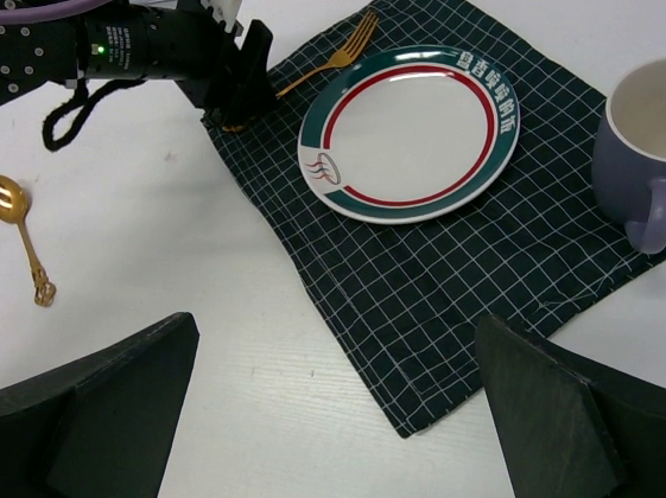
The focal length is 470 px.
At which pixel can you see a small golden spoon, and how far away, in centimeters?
[24, 246], 53.0 centimeters

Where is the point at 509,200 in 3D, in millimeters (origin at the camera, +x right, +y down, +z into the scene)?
(143, -39, 378)

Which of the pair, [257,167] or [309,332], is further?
[257,167]

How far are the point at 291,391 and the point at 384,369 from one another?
0.252 feet

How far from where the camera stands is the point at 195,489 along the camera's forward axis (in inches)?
14.02

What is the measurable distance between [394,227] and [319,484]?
0.21m

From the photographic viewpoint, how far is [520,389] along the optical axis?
0.365 ft

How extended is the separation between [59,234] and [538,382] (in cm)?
55.1

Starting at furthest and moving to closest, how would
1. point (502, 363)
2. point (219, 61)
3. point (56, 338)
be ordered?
point (56, 338)
point (219, 61)
point (502, 363)

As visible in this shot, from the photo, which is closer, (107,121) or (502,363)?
(502,363)

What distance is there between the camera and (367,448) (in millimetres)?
334

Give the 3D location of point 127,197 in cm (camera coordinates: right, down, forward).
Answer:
(-22.7, -5.7, 51.7)

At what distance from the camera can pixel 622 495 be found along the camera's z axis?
0.07m

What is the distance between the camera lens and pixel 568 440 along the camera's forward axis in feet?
0.29

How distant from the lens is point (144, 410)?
0.11m

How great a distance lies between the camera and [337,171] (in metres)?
0.44

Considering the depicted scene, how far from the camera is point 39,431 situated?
0.07m

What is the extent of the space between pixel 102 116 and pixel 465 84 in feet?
1.46
